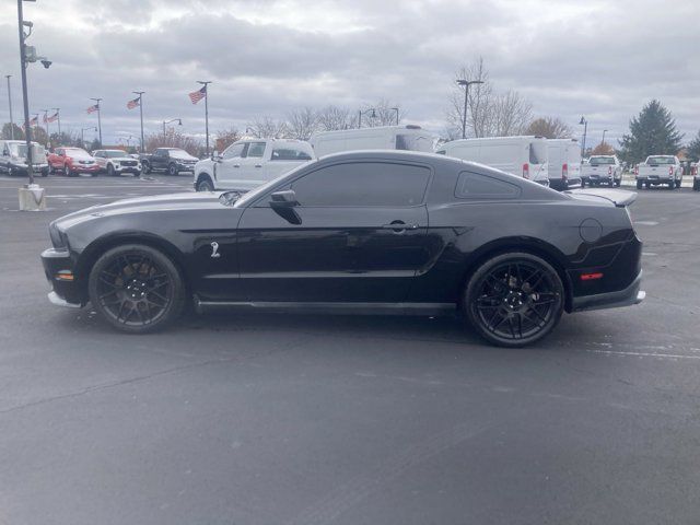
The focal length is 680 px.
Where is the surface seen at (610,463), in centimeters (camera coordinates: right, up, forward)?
(131, -101, 344)

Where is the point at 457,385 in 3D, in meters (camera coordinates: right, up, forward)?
(0.71, -0.81, 4.52)

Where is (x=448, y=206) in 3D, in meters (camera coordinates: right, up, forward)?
(0.78, 0.45, 5.41)

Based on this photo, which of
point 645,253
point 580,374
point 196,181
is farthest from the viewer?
point 196,181

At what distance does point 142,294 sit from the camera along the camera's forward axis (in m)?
5.52

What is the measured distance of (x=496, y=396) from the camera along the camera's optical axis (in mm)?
4332

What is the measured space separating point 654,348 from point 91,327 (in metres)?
4.62

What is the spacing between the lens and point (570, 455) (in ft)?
11.5

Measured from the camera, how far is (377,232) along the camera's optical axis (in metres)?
5.34

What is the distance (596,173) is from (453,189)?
111 feet

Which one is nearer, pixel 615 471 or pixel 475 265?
pixel 615 471

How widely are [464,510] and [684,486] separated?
43.3 inches

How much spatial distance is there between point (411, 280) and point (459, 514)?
2.61 meters

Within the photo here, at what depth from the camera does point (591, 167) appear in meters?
36.9

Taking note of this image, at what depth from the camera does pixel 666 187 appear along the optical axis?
3781 cm

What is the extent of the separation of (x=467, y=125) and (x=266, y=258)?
42.9 m

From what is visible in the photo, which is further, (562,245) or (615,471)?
(562,245)

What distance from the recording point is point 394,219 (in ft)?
17.6

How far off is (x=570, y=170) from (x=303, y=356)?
23282 millimetres

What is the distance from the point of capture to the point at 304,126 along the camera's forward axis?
207ft

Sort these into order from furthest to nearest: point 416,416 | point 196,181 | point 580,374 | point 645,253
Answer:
1. point 196,181
2. point 645,253
3. point 580,374
4. point 416,416

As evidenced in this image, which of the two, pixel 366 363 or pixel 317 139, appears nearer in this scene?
pixel 366 363

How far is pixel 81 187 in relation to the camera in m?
28.8
